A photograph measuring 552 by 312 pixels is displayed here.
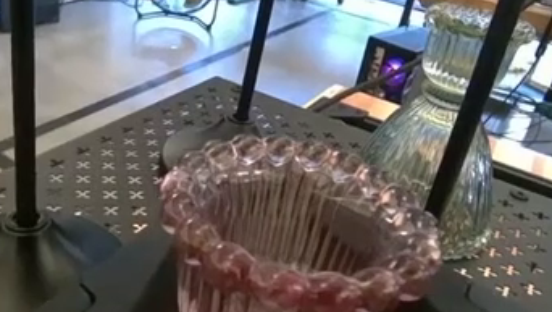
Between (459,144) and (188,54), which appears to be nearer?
(459,144)

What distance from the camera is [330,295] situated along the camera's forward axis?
7.3cm

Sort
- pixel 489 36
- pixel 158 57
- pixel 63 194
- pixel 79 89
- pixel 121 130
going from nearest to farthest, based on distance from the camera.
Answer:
pixel 489 36, pixel 63 194, pixel 121 130, pixel 79 89, pixel 158 57

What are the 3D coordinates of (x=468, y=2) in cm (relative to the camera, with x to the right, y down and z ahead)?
(58.8, -47.5, 169.1)

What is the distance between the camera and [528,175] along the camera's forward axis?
0.61m

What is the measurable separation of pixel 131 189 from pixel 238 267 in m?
0.17

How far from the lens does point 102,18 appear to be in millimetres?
3518

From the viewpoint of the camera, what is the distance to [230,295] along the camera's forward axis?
0.249ft

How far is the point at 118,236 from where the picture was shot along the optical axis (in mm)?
199

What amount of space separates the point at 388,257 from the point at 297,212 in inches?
0.73

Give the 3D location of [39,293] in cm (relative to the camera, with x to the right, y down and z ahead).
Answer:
(-7.0, 4.0, 14.7)

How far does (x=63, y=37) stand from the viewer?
3055mm

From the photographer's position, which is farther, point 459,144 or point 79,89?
point 79,89

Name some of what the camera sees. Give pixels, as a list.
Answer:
- pink glass cup (292, 267)
- green glass cup (443, 123)

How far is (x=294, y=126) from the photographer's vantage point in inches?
12.48

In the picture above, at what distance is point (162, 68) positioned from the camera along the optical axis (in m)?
2.93

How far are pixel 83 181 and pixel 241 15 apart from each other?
4042 mm

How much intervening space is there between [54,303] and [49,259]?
0.314ft
